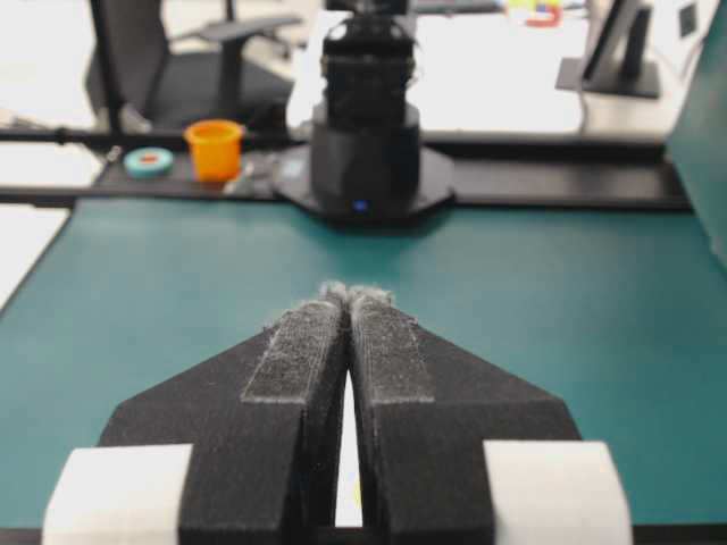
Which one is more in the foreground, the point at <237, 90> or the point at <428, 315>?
The point at <428, 315>
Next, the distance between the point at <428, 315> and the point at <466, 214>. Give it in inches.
Roughly 8.0 in
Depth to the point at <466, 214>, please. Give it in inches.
Roughly 32.0 in
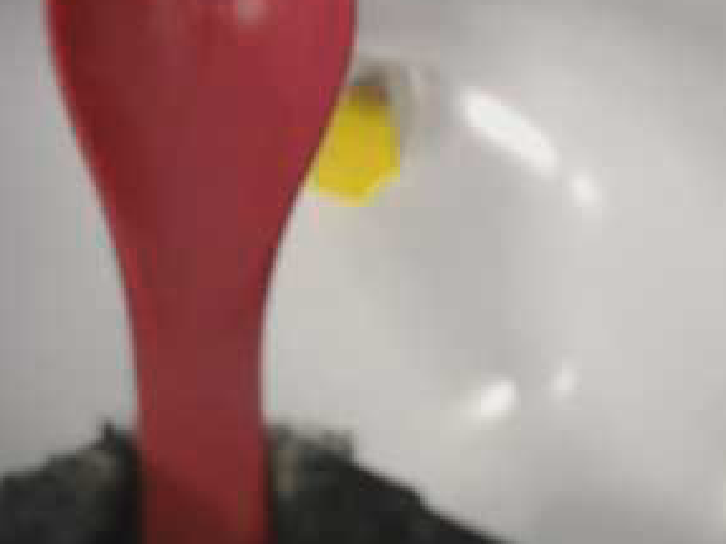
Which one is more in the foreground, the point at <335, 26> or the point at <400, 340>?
The point at <335, 26>
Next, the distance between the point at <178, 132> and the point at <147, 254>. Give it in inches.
Roughly 0.5 in
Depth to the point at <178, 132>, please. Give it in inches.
Roughly 6.5 in
